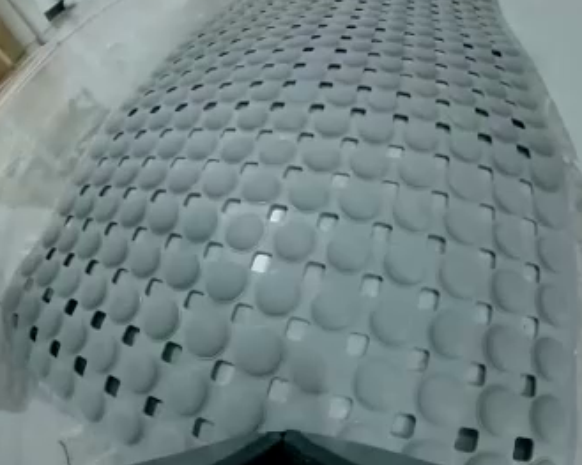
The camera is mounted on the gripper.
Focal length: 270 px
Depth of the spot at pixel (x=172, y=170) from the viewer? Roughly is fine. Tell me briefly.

0.18 m, roughly.

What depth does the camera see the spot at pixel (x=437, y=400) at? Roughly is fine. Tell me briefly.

Looks like 0.09 m.

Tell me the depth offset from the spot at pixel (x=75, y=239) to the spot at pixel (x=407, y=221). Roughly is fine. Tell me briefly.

-0.03 m.

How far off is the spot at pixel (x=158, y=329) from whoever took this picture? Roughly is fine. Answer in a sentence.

The camera is 0.13 m from the spot at pixel (x=158, y=329).

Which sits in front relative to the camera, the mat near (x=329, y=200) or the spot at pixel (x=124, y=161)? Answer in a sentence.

The nearer one is the mat near (x=329, y=200).

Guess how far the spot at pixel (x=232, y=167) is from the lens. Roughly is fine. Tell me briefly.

0.17 m from the camera.

